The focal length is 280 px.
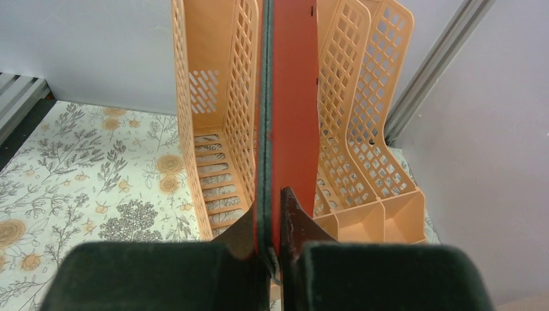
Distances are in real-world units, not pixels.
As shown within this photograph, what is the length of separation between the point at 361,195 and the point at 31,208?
1.555ft

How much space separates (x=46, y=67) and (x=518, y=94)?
778mm

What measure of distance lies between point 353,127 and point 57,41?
1.812 ft

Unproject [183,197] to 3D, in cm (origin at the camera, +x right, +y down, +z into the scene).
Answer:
(-14.6, 6.1, 43.7)

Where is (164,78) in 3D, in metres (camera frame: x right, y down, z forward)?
(-0.216, -0.155, 0.537)

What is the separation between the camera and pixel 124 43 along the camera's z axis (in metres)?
0.48

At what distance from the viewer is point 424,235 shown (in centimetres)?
43.6

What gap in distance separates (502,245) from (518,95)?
0.677 feet

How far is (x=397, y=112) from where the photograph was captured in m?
0.60

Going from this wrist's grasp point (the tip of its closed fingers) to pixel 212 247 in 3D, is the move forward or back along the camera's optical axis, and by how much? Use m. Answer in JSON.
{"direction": "back", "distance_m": 0.115}

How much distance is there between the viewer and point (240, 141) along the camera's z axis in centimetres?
44.7

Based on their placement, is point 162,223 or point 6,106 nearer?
point 162,223

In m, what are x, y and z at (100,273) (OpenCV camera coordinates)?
(-0.020, 0.013, 0.032)

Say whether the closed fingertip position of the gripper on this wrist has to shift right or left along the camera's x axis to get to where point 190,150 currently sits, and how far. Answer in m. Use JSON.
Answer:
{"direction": "left", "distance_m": 0.124}

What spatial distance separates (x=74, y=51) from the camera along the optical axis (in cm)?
49.4

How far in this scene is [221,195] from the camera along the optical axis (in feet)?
1.47

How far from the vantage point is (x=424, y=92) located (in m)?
0.56

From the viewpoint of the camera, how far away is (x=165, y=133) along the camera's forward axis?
514 millimetres

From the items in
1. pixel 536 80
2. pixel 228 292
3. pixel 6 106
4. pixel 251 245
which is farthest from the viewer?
pixel 6 106

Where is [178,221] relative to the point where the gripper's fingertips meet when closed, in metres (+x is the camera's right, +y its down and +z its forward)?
(-0.145, 0.074, 0.262)

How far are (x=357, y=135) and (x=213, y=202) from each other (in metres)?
0.30

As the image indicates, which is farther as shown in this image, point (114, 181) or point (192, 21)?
point (114, 181)

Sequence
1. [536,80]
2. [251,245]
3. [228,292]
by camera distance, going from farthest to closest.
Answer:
[536,80], [251,245], [228,292]

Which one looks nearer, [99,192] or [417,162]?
[99,192]

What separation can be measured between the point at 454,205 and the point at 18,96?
787 mm

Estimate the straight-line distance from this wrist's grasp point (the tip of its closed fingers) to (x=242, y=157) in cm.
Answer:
29.7

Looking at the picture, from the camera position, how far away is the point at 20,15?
0.45 meters
